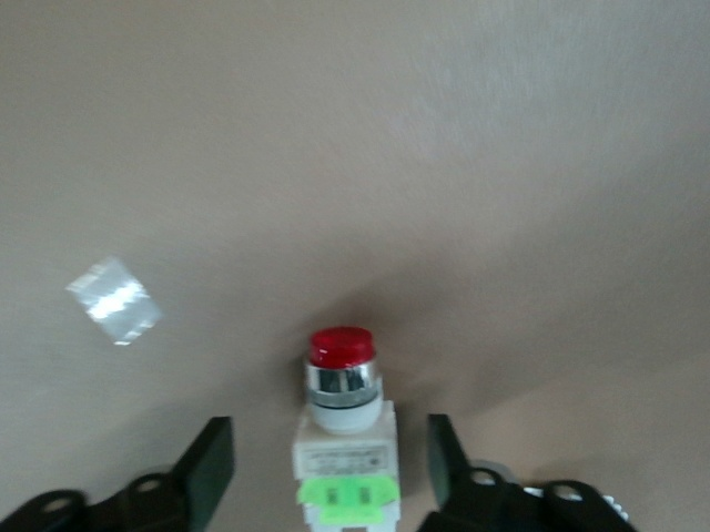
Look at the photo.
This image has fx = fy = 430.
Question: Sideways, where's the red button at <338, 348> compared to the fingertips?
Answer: 0.3 centimeters right.

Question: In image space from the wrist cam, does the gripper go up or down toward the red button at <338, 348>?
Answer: Up.

